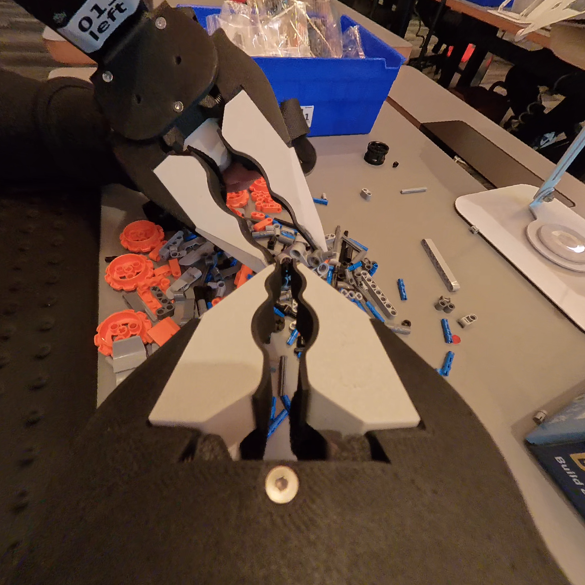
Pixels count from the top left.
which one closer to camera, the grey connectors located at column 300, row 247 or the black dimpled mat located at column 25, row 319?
the grey connectors
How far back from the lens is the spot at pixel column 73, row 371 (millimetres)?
188 millimetres
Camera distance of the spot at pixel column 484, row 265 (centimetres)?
31.7 centimetres
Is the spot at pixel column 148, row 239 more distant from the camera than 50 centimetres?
no
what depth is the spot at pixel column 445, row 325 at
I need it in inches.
10.2 inches
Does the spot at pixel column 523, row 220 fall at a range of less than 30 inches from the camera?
yes
